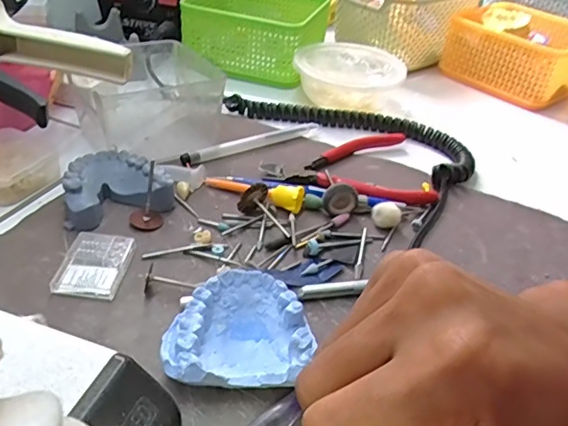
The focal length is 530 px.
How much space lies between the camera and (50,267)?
0.298 m

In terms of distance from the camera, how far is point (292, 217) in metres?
0.353

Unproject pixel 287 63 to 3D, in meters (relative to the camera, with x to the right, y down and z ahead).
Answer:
(0.003, -0.144, 0.510)

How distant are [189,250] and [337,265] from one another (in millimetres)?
90

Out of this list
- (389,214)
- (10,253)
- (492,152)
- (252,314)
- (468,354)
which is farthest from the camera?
(492,152)

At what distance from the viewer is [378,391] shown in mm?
146

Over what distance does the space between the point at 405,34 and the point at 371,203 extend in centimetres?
26.0

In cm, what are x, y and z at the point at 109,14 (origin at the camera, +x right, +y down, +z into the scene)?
(-18.1, -20.6, 54.7)

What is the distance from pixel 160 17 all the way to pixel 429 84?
31.2 centimetres

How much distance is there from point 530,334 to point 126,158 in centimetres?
27.5

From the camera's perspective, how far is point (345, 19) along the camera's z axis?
22.68 inches

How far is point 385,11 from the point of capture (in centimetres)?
53.1

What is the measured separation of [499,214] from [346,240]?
0.128 metres

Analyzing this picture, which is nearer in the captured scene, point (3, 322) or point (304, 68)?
point (3, 322)

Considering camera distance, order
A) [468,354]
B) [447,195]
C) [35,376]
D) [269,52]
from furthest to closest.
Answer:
1. [269,52]
2. [447,195]
3. [35,376]
4. [468,354]

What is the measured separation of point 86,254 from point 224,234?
0.082 m

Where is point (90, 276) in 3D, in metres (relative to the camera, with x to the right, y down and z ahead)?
(-0.106, 0.035, 0.290)

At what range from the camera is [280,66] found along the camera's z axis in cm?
51.4

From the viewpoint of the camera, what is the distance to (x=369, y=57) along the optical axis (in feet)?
1.650

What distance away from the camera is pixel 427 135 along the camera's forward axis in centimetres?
45.8

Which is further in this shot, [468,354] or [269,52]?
[269,52]

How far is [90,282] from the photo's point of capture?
286mm

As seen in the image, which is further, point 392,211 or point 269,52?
point 269,52
